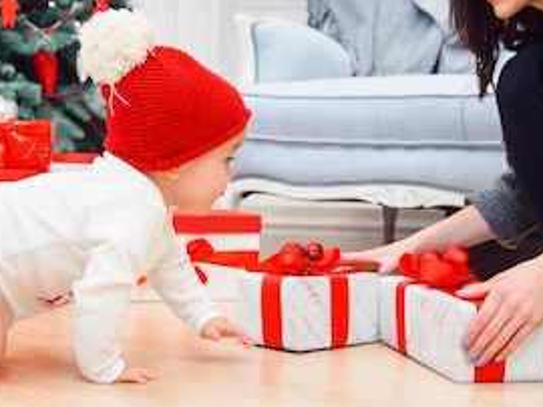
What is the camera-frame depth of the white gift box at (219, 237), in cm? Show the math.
Edges: (133, 298), (261, 216)
True size parallel to the image plane: about 30.4 cm
Size in the image = sqrt((261 - 133)^2 + (298 - 216)^2) = 152 px
Focal length: about 1020 px
Distance = focal length * true size / size in the image = 1020 * 30.4 / 152 = 204.0 cm
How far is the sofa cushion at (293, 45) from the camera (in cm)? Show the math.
Edges: (241, 60), (349, 54)
True size parallel to the image plane: about 27.7 cm
Size in the image = sqrt((349 - 241)^2 + (60 - 54)^2) = 108 px
Distance = focal length * true size / size in the image = 1020 * 27.7 / 108 = 261.6 cm
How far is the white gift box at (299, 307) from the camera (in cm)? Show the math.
Edges: (235, 311), (379, 313)
True size parallel to the image plane: about 21.7 cm
Size in the image = sqrt((379 - 235)^2 + (313 - 311)^2) = 144 px
Distance = focal length * true size / size in the image = 1020 * 21.7 / 144 = 153.7 cm
